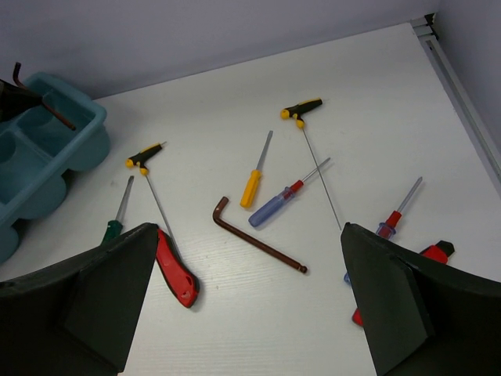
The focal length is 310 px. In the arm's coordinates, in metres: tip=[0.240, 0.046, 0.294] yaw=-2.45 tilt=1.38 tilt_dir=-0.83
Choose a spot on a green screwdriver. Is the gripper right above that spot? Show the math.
Green screwdriver: pixel (115, 226)
Going straight down, the gripper lands at: (307, 311)
Offset right in the picture ≈ -0.307 m
Offset up in the picture ≈ 0.143 m
Picture right, in the arm's axes = (cos(yaw), sin(yaw)) = (cos(-2.45), sin(-2.45)) = (-0.770, -0.638)
Picture up, in the arm's axes = (-sin(yaw), cos(yaw)) = (0.638, -0.770)
Move = offset right × picture right + offset up × picture up = -0.307 × (-0.770, -0.638) + 0.143 × (0.638, -0.770) = (0.328, 0.086) m
Target = tip + move = (0.240, 0.046) + (0.328, 0.086) = (0.568, 0.132) m
Length of the move = √(0.328² + 0.086²) = 0.339 m
Lined up (within 0.02 m)? 0.339 ≥ 0.02, so no
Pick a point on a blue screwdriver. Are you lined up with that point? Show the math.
Blue screwdriver: pixel (272, 207)
Going straight down, the gripper lands at: (307, 311)
Offset right in the picture ≈ -0.038 m
Offset up in the picture ≈ 0.148 m
Picture right, in the arm's axes = (cos(yaw), sin(yaw)) = (cos(-2.45), sin(-2.45)) = (-0.770, -0.638)
Picture up, in the arm's axes = (-sin(yaw), cos(yaw)) = (0.638, -0.770)
Move = offset right × picture right + offset up × picture up = -0.038 × (-0.770, -0.638) + 0.148 × (0.638, -0.770) = (0.124, -0.090) m
Target = tip + move = (0.240, 0.046) + (0.124, -0.090) = (0.364, -0.044) m
Length of the move = √(0.124² + (-0.090)²) = 0.153 m
Lined up (within 0.02 m)? 0.153 ≥ 0.02, so no
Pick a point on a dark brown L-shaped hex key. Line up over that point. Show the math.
Dark brown L-shaped hex key: pixel (216, 215)
Going straight down, the gripper lands at: (307, 311)
Offset right in the picture ≈ -0.130 m
Offset up in the picture ≈ 0.149 m
Picture right, in the arm's axes = (cos(yaw), sin(yaw)) = (cos(-2.45), sin(-2.45)) = (-0.770, -0.638)
Picture up, in the arm's axes = (-sin(yaw), cos(yaw)) = (0.638, -0.770)
Move = offset right × picture right + offset up × picture up = -0.130 × (-0.770, -0.638) + 0.149 × (0.638, -0.770) = (0.195, -0.032) m
Target = tip + move = (0.240, 0.046) + (0.195, -0.032) = (0.435, 0.014) m
Length of the move = √(0.195² + (-0.032)²) = 0.198 m
Lined up already (within 0.02 m)? 0.198 ≥ 0.02, so no
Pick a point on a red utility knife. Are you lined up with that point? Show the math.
Red utility knife: pixel (183, 283)
Going straight down, the gripper lands at: (307, 311)
Offset right in the picture ≈ -0.169 m
Offset up in the picture ≈ 0.041 m
Picture right, in the arm's axes = (cos(yaw), sin(yaw)) = (cos(-2.45), sin(-2.45)) = (-0.770, -0.638)
Picture up, in the arm's axes = (-sin(yaw), cos(yaw)) = (0.638, -0.770)
Move = offset right × picture right + offset up × picture up = -0.169 × (-0.770, -0.638) + 0.041 × (0.638, -0.770) = (0.156, 0.076) m
Target = tip + move = (0.240, 0.046) + (0.156, 0.076) = (0.396, 0.122) m
Length of the move = √(0.156² + 0.076²) = 0.174 m
Lined up (within 0.02 m)? 0.174 ≥ 0.02, so no
